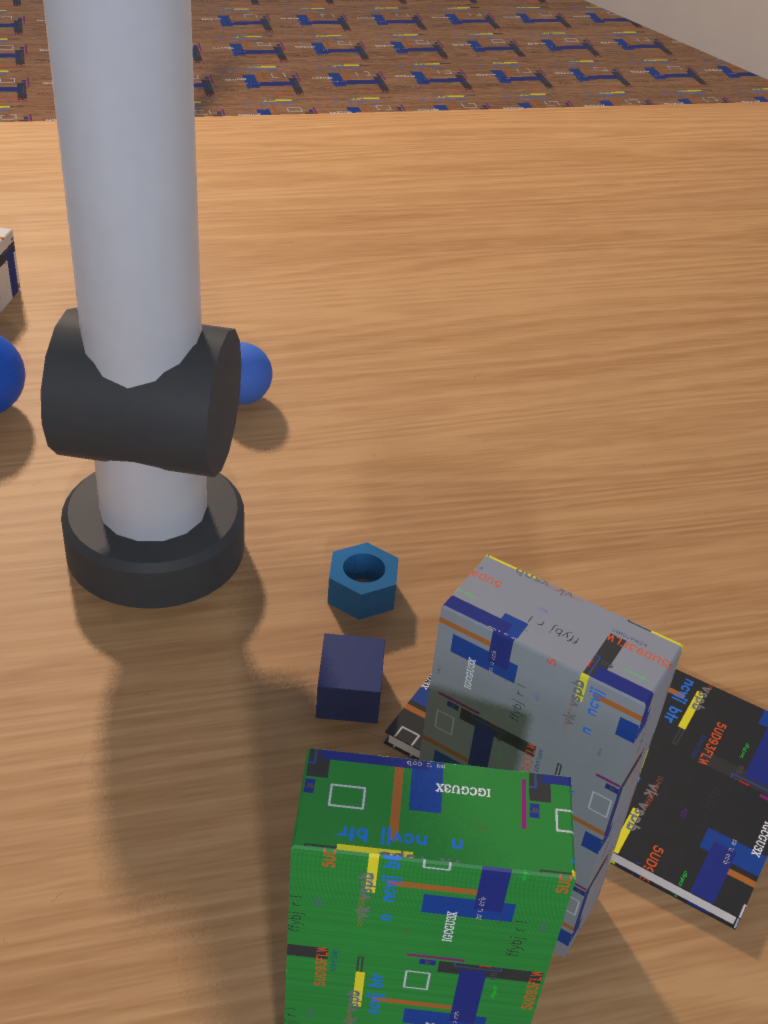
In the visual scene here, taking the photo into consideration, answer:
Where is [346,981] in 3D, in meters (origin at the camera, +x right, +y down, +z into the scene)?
(-0.013, 0.163, 0.419)

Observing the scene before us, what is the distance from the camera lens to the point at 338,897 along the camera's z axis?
0.39 m

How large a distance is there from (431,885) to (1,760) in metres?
0.30

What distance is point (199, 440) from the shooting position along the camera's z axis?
610 millimetres

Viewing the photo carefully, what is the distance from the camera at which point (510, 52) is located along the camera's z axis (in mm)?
3737

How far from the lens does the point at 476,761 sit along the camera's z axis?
495 mm

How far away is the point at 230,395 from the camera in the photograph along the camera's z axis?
25.75 inches

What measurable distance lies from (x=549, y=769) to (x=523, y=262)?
0.64m

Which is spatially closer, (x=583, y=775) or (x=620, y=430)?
(x=583, y=775)

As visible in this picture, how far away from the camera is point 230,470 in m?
0.78

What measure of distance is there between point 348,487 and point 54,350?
0.23m

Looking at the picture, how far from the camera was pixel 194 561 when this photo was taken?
26.25 inches

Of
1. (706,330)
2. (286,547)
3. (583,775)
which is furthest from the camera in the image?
(706,330)

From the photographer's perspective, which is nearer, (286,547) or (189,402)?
(189,402)

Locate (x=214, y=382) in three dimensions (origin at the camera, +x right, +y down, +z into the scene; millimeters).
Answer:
(-86, -65, 608)

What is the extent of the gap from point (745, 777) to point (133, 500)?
13.82 inches

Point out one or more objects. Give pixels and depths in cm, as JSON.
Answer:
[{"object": "nut", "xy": [362, 593], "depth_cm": 67.4}]

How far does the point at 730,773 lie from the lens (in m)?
0.61
